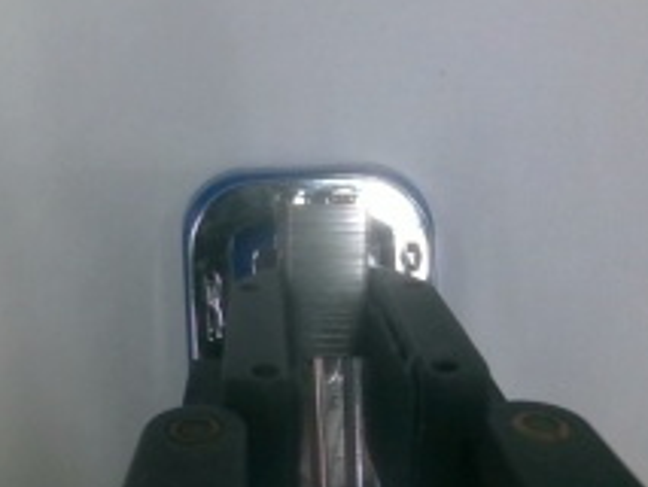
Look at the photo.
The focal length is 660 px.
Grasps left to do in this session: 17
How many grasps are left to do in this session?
There are 17 grasps left to do.
I'd like the distance from the camera to the surface at (208, 281).
14.1 cm
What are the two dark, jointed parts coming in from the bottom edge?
They are the fingers of a gripper.
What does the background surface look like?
It is a plain, pale grey or whitish surface.
Checking: how far is the surface at (406, 38) from my camera right now?
16.1 cm
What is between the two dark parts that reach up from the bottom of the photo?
A ridged, silvery-grey strip
